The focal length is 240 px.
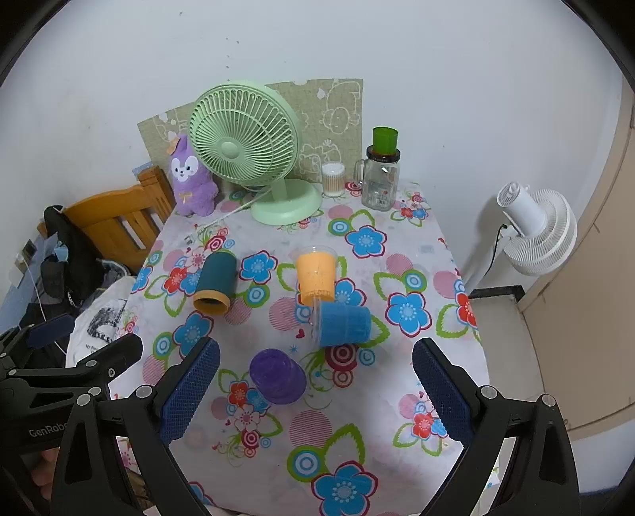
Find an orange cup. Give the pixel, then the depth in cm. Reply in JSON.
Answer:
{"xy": [315, 275], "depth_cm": 37.5}

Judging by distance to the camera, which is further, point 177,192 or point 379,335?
point 177,192

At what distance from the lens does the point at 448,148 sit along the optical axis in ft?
1.766

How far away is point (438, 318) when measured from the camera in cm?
37.1

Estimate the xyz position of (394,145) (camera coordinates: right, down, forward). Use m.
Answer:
(0.159, -0.255, 0.430)

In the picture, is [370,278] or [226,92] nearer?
[226,92]

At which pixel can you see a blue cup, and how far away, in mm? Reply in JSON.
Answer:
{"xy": [342, 324], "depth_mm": 318}

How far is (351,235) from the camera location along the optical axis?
50.4 cm

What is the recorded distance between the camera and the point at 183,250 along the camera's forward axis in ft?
1.722

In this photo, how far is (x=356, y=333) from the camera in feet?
1.050

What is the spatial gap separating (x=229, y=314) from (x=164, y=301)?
0.164 meters

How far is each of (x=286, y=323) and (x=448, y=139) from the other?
0.610 m

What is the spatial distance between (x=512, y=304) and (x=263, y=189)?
145.6 cm

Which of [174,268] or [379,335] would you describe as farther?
[174,268]

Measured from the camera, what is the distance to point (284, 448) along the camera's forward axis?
26.9 cm

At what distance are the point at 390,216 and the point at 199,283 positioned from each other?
426 mm

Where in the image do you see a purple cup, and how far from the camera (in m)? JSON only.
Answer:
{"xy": [277, 376], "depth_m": 0.263}

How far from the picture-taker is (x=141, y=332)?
39.1 centimetres

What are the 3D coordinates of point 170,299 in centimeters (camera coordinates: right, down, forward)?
(-29.8, 5.7, 43.9)

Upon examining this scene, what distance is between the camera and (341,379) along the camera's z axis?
1.076ft
